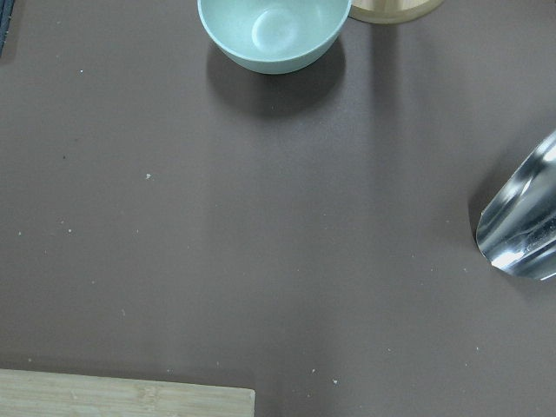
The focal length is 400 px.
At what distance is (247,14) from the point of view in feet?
1.295

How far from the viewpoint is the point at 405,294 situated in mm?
340

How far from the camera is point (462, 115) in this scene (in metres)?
0.368

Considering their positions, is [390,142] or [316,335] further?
[390,142]

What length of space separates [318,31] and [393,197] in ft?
0.564

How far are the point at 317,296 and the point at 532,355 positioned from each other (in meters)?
0.177

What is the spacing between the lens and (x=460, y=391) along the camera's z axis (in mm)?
321

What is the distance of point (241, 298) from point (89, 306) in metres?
0.139

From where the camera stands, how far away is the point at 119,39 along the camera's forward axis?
16.50 inches

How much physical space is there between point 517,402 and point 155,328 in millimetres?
303

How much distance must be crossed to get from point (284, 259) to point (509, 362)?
0.656 ft

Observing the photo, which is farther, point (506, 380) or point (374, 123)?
point (374, 123)

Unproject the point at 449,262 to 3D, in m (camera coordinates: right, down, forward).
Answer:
(0.145, 0.047, 0.343)

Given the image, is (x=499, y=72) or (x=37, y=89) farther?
(x=37, y=89)

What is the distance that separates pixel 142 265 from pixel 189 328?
0.073 meters

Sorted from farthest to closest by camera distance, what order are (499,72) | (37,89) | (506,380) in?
1. (37,89)
2. (499,72)
3. (506,380)

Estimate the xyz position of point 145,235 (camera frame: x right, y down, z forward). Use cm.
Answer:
(-12.4, 2.7, 37.2)

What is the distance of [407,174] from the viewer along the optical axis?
1.187 feet

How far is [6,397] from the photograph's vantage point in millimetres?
337

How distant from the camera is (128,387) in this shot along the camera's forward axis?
33.0cm

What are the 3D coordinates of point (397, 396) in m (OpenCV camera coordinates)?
(0.096, 0.153, 0.324)

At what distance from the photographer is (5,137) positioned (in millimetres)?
407

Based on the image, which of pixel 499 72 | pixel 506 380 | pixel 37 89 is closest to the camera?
pixel 506 380
